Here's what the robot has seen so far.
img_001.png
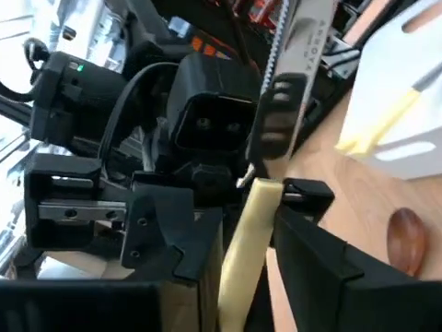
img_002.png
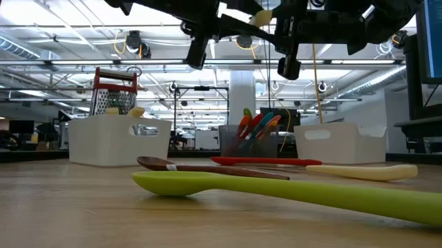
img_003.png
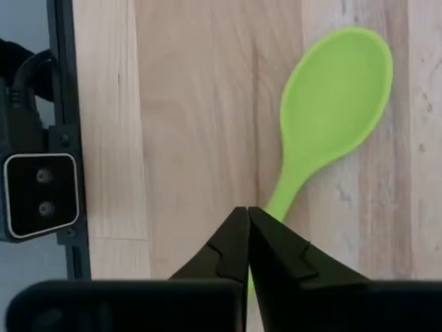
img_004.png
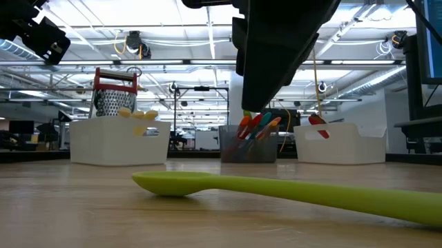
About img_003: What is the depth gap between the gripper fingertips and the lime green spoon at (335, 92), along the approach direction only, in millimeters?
49
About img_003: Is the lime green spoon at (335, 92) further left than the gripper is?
no
